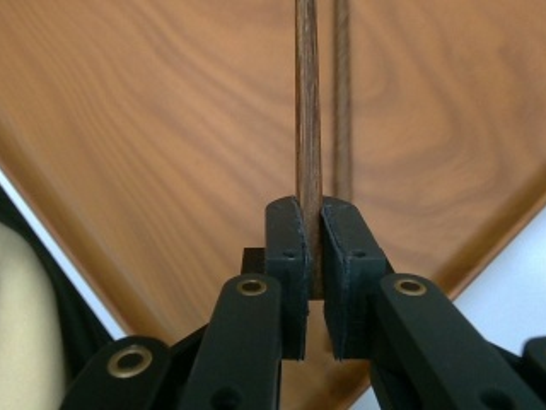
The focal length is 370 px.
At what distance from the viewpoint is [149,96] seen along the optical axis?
0.163 metres

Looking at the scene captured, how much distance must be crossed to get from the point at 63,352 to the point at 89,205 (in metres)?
0.090

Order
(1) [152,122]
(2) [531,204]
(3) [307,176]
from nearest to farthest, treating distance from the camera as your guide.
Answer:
(3) [307,176], (2) [531,204], (1) [152,122]

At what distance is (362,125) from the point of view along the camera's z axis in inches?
6.03

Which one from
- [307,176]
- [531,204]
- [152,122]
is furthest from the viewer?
[152,122]

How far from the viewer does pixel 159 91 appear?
0.164m

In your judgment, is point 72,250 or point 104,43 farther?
point 104,43

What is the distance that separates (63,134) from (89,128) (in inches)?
0.46

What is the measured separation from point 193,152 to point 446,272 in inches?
4.34

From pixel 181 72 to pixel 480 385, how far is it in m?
0.159

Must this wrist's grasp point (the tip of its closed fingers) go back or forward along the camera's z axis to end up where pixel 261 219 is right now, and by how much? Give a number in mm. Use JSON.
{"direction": "forward", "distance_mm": 36}

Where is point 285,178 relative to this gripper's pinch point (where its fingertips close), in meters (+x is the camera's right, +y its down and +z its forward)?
(-0.004, -0.017, 0.038)

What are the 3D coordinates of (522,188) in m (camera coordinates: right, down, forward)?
(0.097, -0.006, 0.142)

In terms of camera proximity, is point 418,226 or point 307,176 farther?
point 418,226

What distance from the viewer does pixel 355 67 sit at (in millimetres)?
159

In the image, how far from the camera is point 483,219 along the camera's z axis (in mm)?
141

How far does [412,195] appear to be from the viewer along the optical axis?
5.72 inches

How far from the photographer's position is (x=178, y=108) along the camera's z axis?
16.1 centimetres

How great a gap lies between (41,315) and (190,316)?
0.324ft

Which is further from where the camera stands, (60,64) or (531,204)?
(60,64)

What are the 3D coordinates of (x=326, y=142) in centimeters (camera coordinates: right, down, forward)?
(2.2, -2.6, 15.3)

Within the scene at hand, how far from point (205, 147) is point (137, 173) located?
0.031m

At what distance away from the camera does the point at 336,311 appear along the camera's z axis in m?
0.081

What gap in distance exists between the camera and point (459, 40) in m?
0.158

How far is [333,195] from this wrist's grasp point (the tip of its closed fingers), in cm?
4.0

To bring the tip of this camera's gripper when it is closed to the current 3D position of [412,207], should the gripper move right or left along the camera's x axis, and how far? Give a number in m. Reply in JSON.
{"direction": "right", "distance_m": 0.045}

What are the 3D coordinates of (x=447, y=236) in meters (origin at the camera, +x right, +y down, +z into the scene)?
(0.067, 0.012, 0.141)
